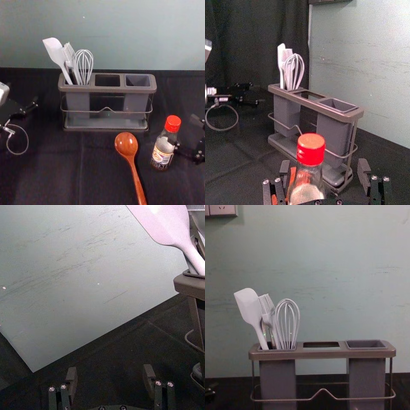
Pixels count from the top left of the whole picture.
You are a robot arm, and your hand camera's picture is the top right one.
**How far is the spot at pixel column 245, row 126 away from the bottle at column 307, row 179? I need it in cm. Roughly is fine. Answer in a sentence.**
From the spot at pixel column 245, row 126 to the bottle at column 307, row 179 it is 41 centimeters.

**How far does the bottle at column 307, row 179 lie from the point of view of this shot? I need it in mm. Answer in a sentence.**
Looking through the camera, the bottle at column 307, row 179 is about 175 millimeters away.

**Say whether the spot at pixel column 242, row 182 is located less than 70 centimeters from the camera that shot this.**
Yes

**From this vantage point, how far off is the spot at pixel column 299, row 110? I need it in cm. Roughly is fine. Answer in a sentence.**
From the viewpoint of this photo, the spot at pixel column 299, row 110 is 42 centimeters away.

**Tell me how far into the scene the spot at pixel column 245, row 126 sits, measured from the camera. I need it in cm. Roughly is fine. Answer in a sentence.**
From where the picture was taken, the spot at pixel column 245, row 126 is about 54 centimeters away.

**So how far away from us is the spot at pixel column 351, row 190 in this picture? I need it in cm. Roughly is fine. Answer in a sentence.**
Seen from the camera, the spot at pixel column 351, row 190 lies at a depth of 33 centimeters.

